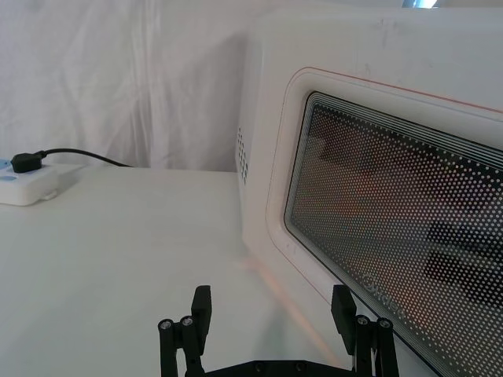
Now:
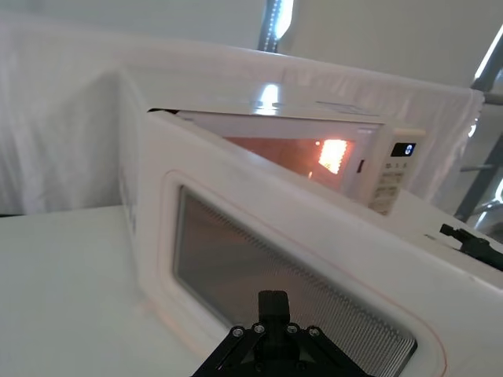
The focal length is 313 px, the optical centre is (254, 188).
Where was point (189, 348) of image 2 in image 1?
[294, 316]
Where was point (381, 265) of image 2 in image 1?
out of view
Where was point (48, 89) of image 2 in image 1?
[183, 49]
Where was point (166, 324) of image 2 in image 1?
[268, 284]
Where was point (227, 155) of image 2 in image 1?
[383, 12]
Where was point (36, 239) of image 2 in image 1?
[154, 188]
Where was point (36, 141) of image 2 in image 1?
[167, 101]
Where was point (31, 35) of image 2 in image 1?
out of view
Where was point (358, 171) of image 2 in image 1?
out of view
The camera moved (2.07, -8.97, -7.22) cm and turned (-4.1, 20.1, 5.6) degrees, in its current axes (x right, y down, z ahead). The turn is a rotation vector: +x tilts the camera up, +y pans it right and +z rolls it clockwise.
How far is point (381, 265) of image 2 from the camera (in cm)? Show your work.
In image 1: out of view, so can't triangulate
Depth ~ 19.0 cm
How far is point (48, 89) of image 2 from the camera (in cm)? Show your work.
In image 1: (183, 49)
Lens distortion: small
Without the rotation = (183, 49) rotated by (4.1, -20.1, -5.6) degrees = (27, 9)
Shift in y = 9 - 89 = -80 px
Pixels from centre = 9 - 188 = -179 px
Depth = (focal length * move down - pixels from centre * move ahead) / shift = (313 * (-8.97) - (-179) * (-7.22)) / (-80) = (-2807.61 - 1292.38) / (-80) = -4099.99 / (-80) = 51.2 cm
